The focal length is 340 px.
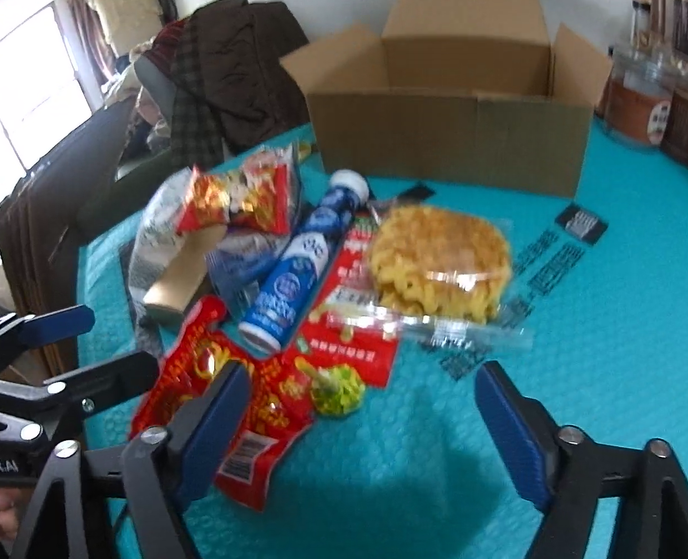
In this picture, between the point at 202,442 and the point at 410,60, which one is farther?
the point at 410,60

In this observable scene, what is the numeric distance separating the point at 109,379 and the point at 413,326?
14.0 cm

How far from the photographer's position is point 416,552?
0.372 ft

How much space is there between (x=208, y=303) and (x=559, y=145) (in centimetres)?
26.0

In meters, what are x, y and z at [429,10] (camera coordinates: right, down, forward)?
(0.117, -0.388, 0.369)

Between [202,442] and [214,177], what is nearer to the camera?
[202,442]

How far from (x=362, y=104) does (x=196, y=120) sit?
64.3 cm

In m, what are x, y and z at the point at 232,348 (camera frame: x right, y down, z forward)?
(-0.060, 0.037, 0.172)

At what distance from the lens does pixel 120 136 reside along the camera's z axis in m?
0.981

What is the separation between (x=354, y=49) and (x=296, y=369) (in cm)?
35.0

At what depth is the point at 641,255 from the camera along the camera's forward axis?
0.597ft

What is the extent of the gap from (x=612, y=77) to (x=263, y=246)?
405 mm

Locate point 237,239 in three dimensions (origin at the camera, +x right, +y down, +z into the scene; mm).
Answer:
(-61, -23, 189)

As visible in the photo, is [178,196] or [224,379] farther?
[178,196]

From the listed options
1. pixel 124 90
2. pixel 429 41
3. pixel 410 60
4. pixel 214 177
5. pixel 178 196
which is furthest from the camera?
pixel 124 90

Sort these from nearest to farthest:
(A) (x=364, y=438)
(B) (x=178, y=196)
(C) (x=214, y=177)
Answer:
(A) (x=364, y=438)
(C) (x=214, y=177)
(B) (x=178, y=196)

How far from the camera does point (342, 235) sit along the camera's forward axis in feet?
0.779

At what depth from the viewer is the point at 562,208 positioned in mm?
229

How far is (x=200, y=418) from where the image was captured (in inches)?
3.10

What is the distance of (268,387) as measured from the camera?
0.587 ft

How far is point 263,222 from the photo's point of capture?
20.1 centimetres

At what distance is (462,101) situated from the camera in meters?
0.204

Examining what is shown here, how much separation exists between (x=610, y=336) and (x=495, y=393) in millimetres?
129
